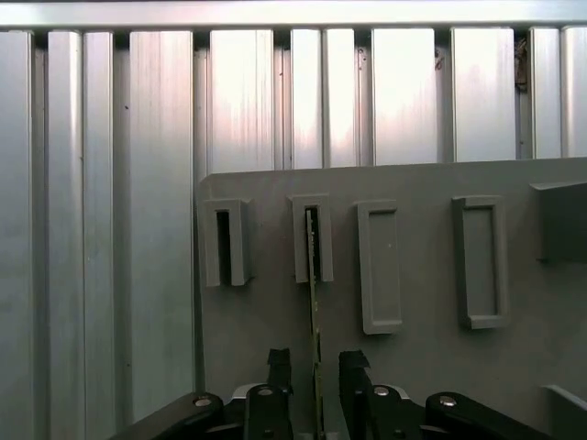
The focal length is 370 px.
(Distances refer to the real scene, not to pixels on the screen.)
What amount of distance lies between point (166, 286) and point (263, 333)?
52mm

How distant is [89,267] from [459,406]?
0.549ft

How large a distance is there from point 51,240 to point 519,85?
0.811ft

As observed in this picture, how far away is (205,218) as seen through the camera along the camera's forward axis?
0.150 metres

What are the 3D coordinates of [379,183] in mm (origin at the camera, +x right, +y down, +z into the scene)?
(41, -19, 169)

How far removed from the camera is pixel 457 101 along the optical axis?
17.7 centimetres

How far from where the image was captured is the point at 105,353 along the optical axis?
17.6 centimetres

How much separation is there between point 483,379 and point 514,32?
0.171 m

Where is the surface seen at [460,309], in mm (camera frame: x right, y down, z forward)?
(78, 39, 166)

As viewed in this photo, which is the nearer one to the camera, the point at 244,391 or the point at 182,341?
the point at 244,391

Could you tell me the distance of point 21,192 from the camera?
17.6 centimetres

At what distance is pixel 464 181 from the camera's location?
0.170m

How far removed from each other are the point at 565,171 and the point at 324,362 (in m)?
0.146

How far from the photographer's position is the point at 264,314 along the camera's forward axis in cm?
16.9

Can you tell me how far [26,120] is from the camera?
0.177 metres

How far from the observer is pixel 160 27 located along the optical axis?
178 millimetres

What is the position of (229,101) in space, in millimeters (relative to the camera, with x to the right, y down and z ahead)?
(-30, -61, 177)

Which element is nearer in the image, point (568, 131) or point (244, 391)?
point (244, 391)

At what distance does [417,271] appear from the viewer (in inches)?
6.64

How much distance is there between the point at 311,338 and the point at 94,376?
0.108m
